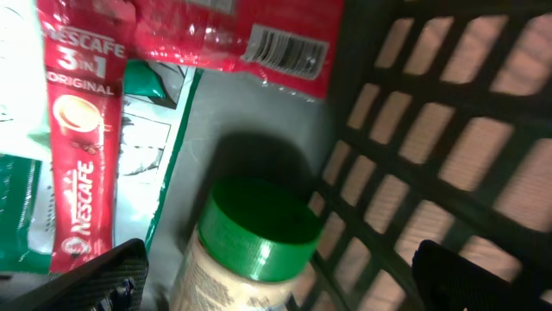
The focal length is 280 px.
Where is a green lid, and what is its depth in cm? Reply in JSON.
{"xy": [260, 227], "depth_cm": 15.0}
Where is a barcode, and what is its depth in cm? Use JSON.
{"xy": [285, 51], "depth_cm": 15.1}
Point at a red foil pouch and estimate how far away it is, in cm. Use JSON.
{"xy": [87, 26], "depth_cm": 11.9}
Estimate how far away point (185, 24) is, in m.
0.132
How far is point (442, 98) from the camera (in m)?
0.133
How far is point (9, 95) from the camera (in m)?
0.120
